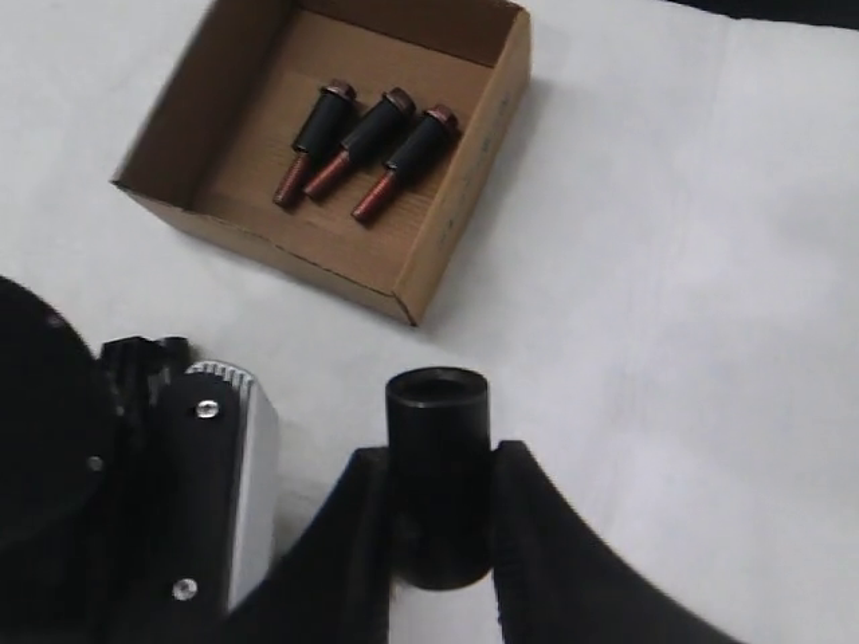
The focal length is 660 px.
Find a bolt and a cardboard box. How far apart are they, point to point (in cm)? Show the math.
Bolt: pixel (436, 130), depth ≈ 34.6 cm
Cardboard box: pixel (207, 161), depth ≈ 37.6 cm
Difference across the image ≈ 13.0 cm
Depth difference = 37.6 - 34.6 = 3.0 cm
Distance = √(difference across the image² + depth difference²) = √(13.0² + 3.0²) = 13.3 cm
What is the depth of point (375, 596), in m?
0.082
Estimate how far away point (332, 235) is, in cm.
35.0
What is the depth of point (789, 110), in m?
0.315
